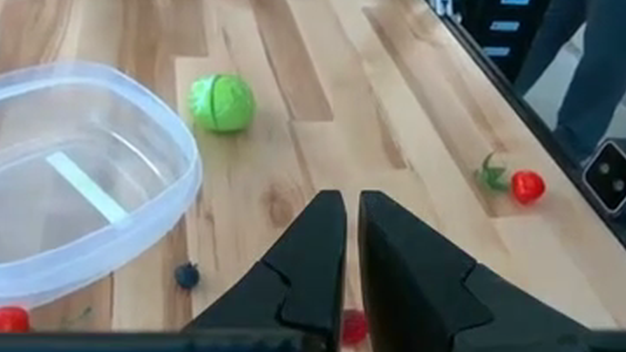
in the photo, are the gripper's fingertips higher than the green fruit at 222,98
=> no
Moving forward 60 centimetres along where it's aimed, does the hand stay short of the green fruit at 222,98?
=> no
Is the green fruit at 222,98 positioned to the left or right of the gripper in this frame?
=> left
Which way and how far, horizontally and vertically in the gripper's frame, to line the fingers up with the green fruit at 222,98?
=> left by 7.9 centimetres, then down by 7.8 centimetres
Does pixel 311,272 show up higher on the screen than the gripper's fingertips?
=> no
